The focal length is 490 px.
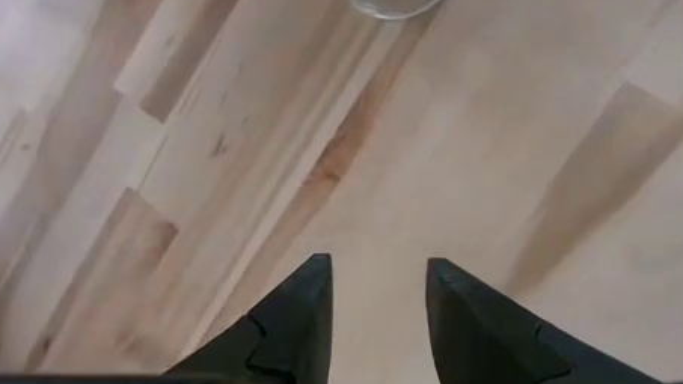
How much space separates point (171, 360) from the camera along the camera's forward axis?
254 millimetres

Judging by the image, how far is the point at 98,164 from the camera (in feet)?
0.916

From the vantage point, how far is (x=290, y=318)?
7.4 centimetres

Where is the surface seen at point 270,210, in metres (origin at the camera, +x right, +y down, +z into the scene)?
(-0.035, 0.009, 0.243)

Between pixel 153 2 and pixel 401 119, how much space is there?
0.529 feet

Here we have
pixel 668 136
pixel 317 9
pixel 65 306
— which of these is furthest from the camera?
pixel 65 306

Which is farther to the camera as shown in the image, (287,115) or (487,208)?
(287,115)

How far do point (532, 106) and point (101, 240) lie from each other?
0.775 ft

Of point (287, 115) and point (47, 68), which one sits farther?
point (47, 68)

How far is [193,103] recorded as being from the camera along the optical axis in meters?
0.263

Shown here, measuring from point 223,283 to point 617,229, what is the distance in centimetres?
18.1

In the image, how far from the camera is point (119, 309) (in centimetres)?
26.7

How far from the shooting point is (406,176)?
0.731 feet

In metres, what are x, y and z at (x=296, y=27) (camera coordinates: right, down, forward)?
(-0.023, -0.083, 0.247)

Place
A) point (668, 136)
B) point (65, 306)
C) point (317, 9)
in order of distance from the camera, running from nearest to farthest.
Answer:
point (668, 136) < point (317, 9) < point (65, 306)

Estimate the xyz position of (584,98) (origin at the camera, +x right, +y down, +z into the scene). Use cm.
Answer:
(10.1, -3.9, 20.2)

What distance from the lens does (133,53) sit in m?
0.277

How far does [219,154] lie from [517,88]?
14.9cm

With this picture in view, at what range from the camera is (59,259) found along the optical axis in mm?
283

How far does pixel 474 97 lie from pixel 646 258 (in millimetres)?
95

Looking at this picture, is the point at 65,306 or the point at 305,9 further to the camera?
the point at 65,306

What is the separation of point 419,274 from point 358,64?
0.103 m

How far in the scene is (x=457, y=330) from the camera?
84mm
